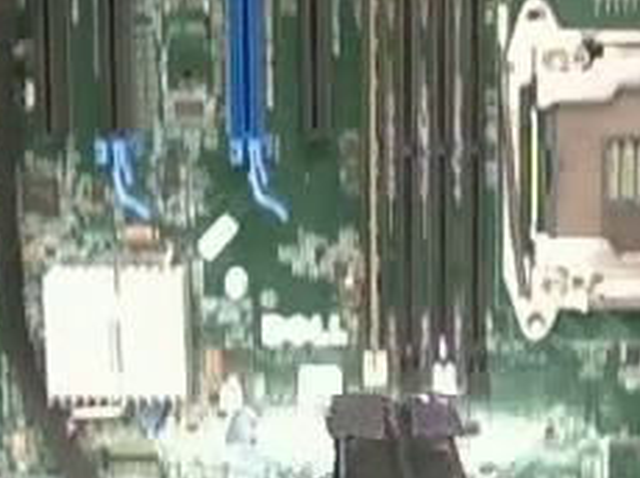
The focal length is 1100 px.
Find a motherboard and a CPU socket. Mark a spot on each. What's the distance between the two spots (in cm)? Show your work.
Motherboard: at (477, 26), depth ≈ 33.0 cm
CPU socket: at (630, 123), depth ≈ 32.9 cm
Gap in the image plane ≈ 5.4 cm
Depth gap = 33.0 − 32.9 = 0.1 cm
Distance = √(gap in the image plane² + depth gap²) = √(5.4² + 0.1²) = 5.4 cm
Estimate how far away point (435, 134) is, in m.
0.33
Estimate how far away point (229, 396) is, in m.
0.34
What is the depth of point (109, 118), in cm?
33.5
